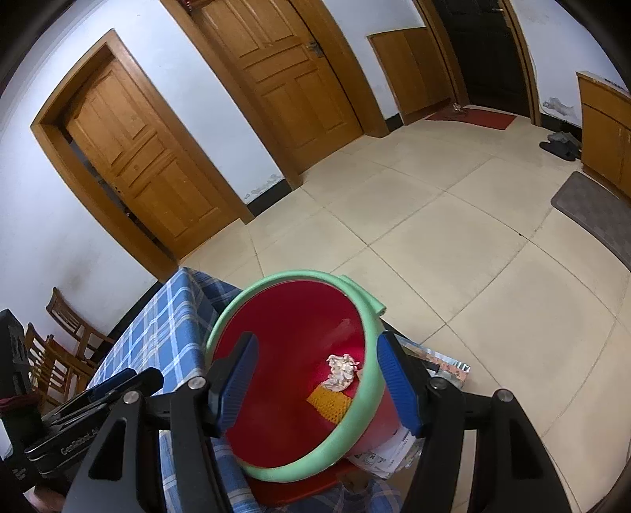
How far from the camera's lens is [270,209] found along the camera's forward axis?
69.37 inches

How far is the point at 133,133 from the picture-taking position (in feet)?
4.007

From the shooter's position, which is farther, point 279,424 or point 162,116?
point 162,116

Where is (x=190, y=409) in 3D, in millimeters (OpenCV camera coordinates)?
(-41, 44, 62)

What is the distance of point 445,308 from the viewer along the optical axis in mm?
700

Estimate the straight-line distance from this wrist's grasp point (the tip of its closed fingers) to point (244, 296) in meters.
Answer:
0.217

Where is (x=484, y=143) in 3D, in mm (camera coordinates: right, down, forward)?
(1102, -859, 1134)

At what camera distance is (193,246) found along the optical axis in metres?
2.006

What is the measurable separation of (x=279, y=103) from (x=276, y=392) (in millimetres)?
1937

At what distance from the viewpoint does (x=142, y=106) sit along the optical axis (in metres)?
1.101

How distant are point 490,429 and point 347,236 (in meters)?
1.130

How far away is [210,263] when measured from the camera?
1.685 m

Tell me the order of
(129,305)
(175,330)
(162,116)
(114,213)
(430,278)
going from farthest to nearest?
(129,305) → (114,213) → (162,116) → (430,278) → (175,330)

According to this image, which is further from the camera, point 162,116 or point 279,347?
point 162,116

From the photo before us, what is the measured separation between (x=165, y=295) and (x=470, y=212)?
1.124 metres

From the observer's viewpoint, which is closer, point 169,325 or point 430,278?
point 169,325

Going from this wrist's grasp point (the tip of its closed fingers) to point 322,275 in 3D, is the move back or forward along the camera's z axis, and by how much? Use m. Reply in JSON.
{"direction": "forward", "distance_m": 0.144}

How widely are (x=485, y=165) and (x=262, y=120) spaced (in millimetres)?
1548

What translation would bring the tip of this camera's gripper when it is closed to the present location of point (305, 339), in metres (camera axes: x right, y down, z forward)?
(-0.020, 0.073, 0.267)

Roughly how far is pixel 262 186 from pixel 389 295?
51.22 inches

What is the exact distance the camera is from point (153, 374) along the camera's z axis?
0.145 metres

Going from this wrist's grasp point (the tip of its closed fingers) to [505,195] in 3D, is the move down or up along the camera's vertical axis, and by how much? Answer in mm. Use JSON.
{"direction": "up", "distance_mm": 405}

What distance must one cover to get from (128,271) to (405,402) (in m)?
2.205

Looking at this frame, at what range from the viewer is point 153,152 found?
1.384 m

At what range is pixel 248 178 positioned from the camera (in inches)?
63.48

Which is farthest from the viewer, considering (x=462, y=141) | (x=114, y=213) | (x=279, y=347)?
(x=114, y=213)

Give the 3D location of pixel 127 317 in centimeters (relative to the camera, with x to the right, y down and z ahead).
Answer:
(-181.5, 41.7, 178.5)
